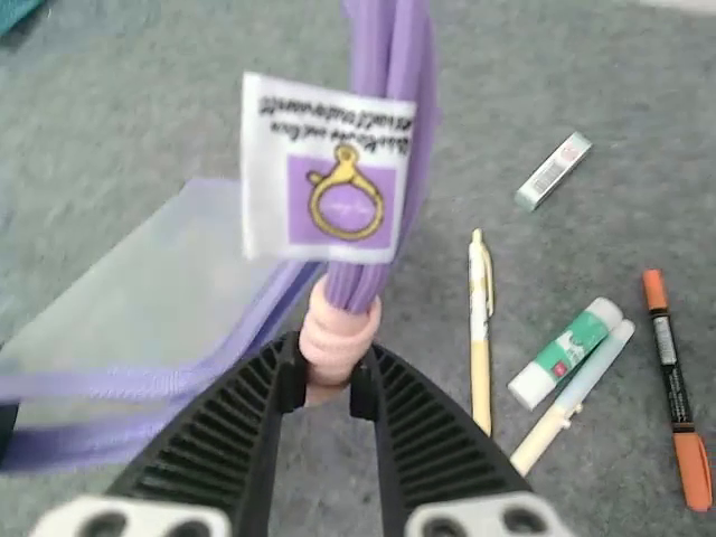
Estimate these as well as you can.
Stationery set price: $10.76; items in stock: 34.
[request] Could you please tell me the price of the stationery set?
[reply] $10.76
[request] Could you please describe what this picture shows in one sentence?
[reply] A black gripper holds something pink and purple with a white tag above a grey surface, with pens, a glue stick and other stationery on the right and a translucent, purple-edged pouch on the left.
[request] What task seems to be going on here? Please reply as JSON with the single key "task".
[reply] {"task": "handling a pink and purple item with the gripper, possibly while sorting or packing stationery"}
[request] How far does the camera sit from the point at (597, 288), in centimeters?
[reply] 33.6 cm.
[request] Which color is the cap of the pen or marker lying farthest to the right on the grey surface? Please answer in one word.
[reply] Orange
